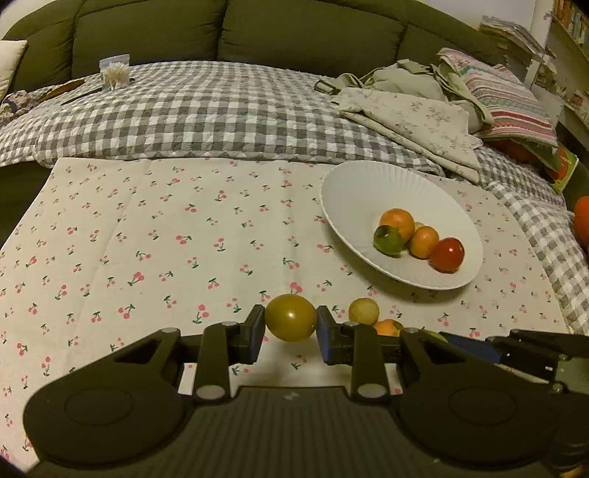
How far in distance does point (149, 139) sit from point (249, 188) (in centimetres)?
18.3

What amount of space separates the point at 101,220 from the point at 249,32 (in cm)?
75.4

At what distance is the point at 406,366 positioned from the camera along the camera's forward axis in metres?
0.08

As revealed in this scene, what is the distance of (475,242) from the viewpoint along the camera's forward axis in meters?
0.29

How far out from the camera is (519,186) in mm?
480

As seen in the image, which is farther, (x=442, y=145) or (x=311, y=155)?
(x=442, y=145)

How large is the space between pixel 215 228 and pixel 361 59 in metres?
0.76

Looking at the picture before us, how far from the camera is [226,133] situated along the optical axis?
0.37 metres

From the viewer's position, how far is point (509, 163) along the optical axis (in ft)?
1.68

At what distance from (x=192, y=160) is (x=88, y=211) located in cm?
16.8

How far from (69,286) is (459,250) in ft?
1.31

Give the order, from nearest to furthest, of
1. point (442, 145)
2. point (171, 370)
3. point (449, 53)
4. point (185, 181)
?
point (171, 370) → point (185, 181) → point (442, 145) → point (449, 53)

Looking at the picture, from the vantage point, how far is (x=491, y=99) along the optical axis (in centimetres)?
48.3

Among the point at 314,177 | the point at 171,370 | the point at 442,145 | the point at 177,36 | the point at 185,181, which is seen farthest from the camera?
the point at 177,36

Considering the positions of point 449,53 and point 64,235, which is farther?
point 449,53

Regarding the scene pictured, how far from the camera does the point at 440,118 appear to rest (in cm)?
50.5

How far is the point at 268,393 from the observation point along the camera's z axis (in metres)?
0.06

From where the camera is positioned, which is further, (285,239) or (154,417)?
(285,239)

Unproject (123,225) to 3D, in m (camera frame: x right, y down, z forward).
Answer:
(-0.193, -0.025, 0.274)

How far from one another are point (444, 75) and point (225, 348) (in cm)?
89.4

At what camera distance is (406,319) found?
0.25 metres

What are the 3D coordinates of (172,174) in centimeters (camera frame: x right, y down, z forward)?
(-16.7, -10.2, 35.1)

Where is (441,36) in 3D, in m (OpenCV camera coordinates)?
(0.554, -0.778, 0.667)
